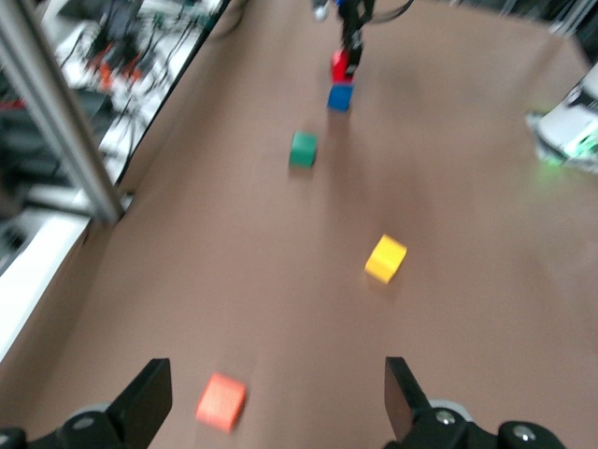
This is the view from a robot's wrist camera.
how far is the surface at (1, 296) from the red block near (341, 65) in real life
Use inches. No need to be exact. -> Taking depth into account, the red block near (341, 65) and the surface at (1, 296) are 31 inches apart.
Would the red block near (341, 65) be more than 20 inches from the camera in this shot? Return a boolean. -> true
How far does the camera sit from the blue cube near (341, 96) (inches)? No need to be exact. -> The camera sees the blue cube near (341, 96) at a depth of 34 inches.
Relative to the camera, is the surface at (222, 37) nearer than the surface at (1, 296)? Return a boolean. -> false
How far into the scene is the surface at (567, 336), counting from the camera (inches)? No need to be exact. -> The range from the camera to the surface at (567, 336) is 25 inches.
